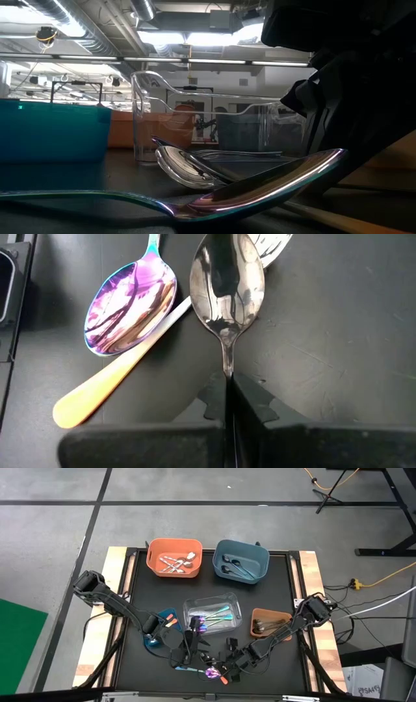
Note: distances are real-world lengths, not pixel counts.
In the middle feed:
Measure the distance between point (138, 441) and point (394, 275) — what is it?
0.488ft

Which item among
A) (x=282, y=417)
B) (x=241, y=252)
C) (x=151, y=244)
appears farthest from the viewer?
(x=151, y=244)

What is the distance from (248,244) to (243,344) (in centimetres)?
5.2

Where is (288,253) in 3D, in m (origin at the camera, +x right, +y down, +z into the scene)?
(0.047, -0.057, 0.122)

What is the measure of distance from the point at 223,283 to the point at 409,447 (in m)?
0.094

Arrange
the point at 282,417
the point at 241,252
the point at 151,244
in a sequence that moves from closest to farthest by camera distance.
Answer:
the point at 282,417 → the point at 241,252 → the point at 151,244

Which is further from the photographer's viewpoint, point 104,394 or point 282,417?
point 104,394

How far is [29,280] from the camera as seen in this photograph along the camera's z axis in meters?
0.136

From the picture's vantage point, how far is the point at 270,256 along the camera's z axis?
0.367 ft

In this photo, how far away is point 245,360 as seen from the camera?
11.4 centimetres

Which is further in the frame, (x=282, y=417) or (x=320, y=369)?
(x=320, y=369)

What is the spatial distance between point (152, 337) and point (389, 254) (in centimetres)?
13.9

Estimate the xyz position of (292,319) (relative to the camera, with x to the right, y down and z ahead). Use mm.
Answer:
(46, -18, 115)

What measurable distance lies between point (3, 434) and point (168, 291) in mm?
127

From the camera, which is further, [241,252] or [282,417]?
[241,252]

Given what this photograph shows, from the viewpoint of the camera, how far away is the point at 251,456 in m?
0.075

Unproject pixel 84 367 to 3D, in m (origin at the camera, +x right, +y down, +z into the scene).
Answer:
(-0.073, 0.009, 0.123)

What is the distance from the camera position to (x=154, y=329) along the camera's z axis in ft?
0.378

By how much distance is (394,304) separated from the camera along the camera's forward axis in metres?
0.111

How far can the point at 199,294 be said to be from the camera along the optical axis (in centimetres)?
11.2

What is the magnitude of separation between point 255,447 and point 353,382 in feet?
0.236

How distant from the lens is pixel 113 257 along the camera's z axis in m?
0.133

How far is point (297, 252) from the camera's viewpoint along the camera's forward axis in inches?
4.77
